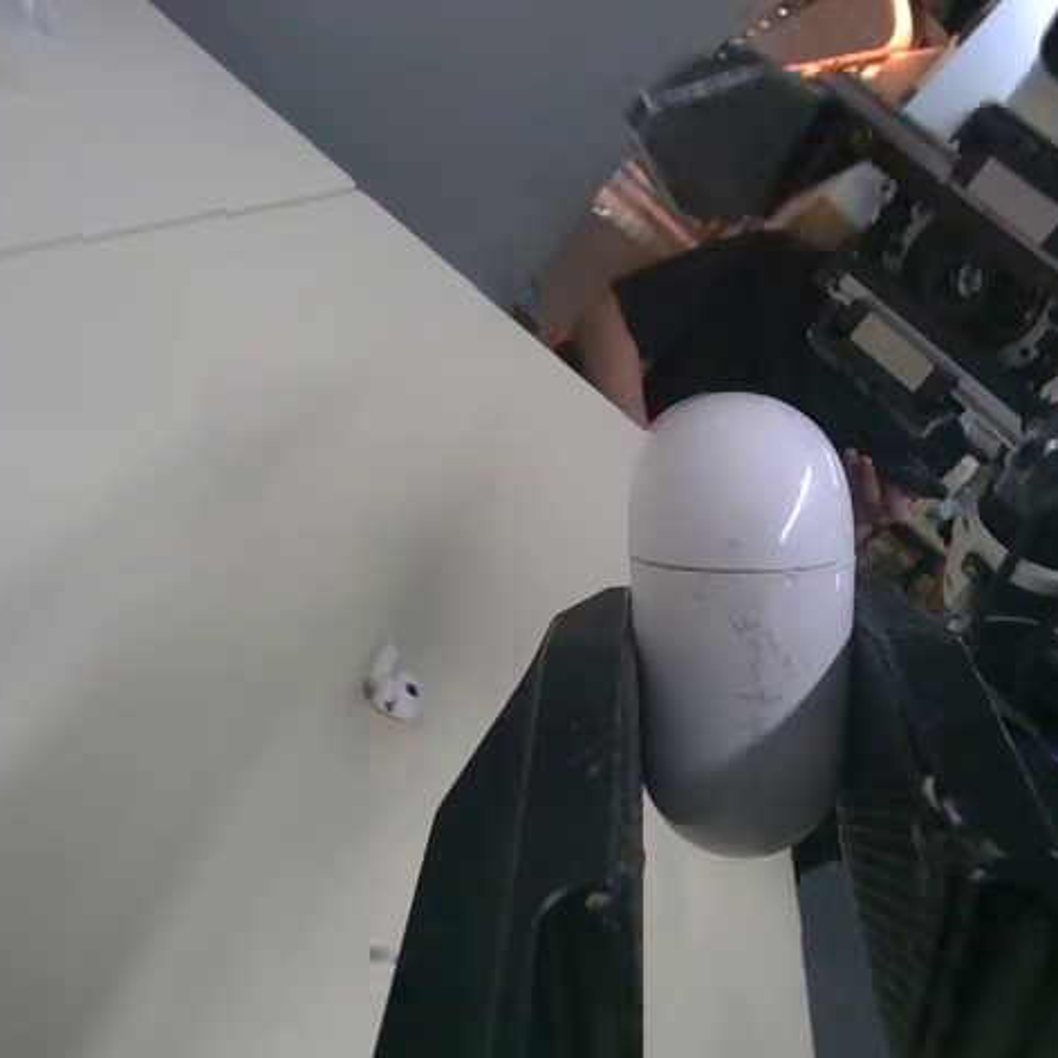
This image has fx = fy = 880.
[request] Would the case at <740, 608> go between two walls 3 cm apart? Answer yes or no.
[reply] Yes.
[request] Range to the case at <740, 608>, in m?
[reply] About 0.076 m.
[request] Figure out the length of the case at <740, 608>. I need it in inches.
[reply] 1.7 in or so.
